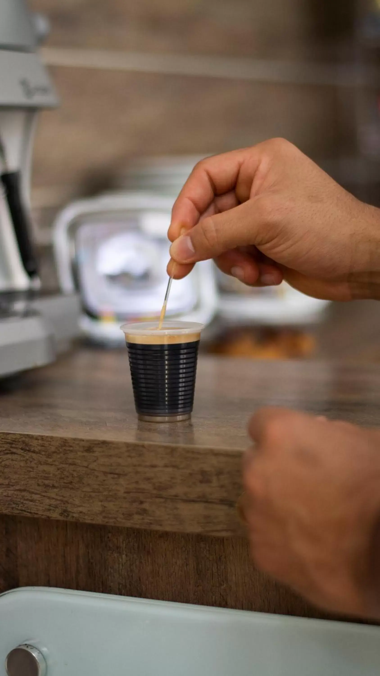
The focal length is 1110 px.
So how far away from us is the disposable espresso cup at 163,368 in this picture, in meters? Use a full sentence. The range from the camera to the disposable espresso cup at 163,368 is 0.713 meters.
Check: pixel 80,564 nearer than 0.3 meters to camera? no
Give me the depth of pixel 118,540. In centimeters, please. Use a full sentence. In this image, the depth of pixel 118,540 is roughly 70.3 centimeters.
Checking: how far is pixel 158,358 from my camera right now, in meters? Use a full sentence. Pixel 158,358 sits 0.711 meters from the camera.
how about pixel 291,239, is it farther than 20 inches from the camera yes
